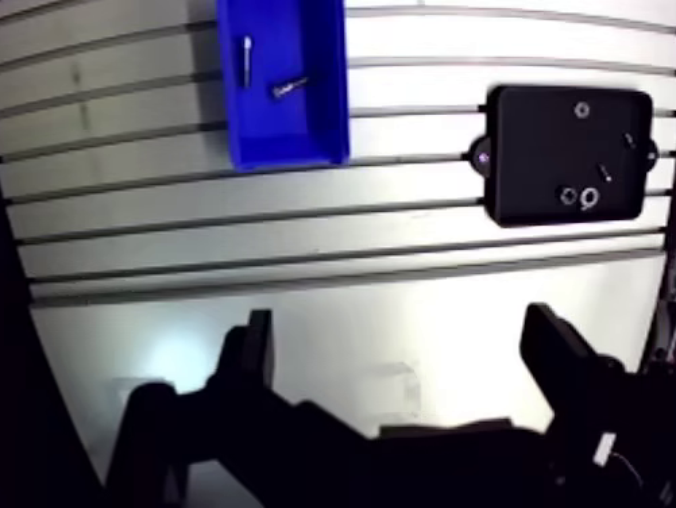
**Question:** Give me the depth of the black tray. In cm, please. Don't guess: give "can't see it" if it isn't shown.
**Answer:** 51.7 cm

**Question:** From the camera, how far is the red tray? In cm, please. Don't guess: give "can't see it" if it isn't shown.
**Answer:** can't see it

**Question:** Find the distance between the blue bin and the camera. In cm, please. Don't guess: give "can't see it" if it isn't shown.
**Answer:** 49.1 cm

**Question:** Given the spot at pixel (416,245) and the spot at pixel (235,33), return the one farther from the camera.
**Answer:** the spot at pixel (416,245)

**Question:** Locate a bolt with one point. Don't guess: give "can't see it" if it isn't shown.
**Answer:** (288,87)

**Question:** please estimate depth for the spot at pixel (656,91)
In cm, please.
**Answer:** 49.9 cm

